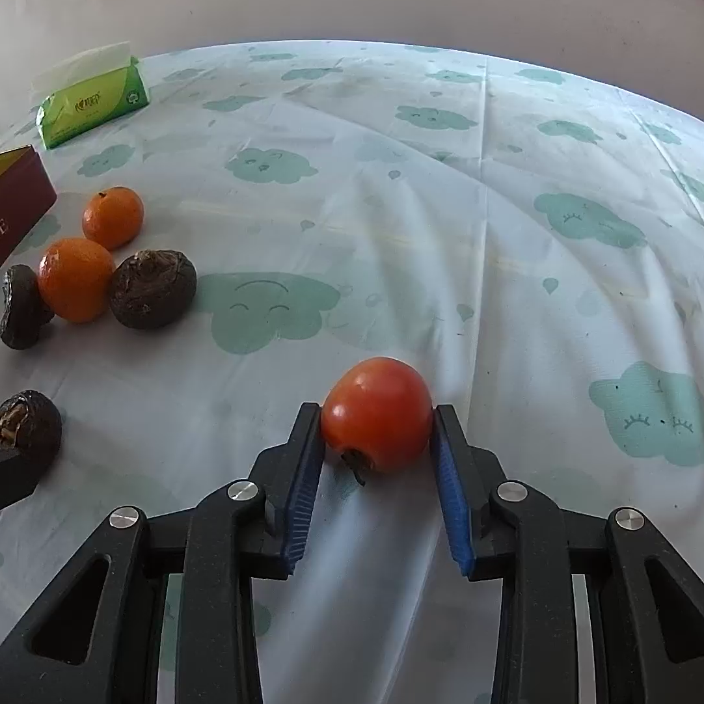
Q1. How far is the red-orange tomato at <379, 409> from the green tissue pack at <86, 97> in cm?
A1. 44.6 centimeters

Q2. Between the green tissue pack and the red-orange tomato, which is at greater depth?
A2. the green tissue pack

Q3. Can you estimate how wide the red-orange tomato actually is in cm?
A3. 3.0 centimeters

